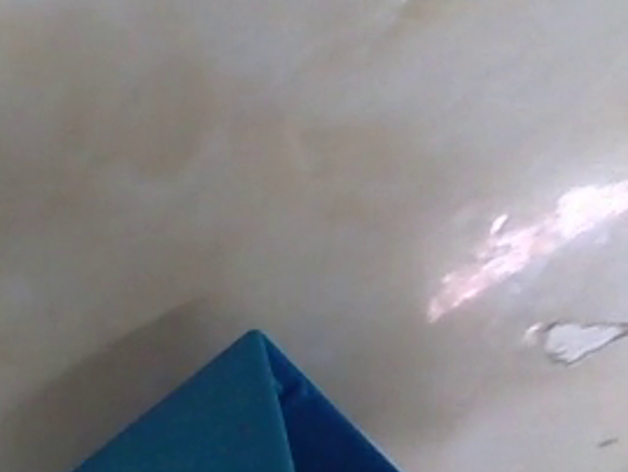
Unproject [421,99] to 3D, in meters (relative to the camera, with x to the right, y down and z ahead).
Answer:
(0.011, -0.014, 0.098)

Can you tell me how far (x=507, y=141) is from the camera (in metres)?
0.10

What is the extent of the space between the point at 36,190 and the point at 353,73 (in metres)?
0.03

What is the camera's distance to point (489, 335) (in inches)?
4.29

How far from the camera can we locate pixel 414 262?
0.10 m

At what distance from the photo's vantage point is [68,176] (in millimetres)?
91

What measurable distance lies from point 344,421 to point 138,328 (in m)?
0.02

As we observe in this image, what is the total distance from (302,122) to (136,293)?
0.99 inches

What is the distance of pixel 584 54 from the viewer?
0.10 m

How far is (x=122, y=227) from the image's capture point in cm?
9.4

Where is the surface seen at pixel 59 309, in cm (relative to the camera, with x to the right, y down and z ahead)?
(-2.7, 0.8, 9.6)

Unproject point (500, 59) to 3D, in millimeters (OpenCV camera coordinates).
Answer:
(19, -18, 98)

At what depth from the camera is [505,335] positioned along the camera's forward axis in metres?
0.11

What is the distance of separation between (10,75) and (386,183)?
0.133 feet

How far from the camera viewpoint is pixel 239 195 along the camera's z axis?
0.10 metres

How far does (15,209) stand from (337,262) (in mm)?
35

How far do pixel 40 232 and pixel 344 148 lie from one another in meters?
0.03

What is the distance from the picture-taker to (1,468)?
10.0 centimetres
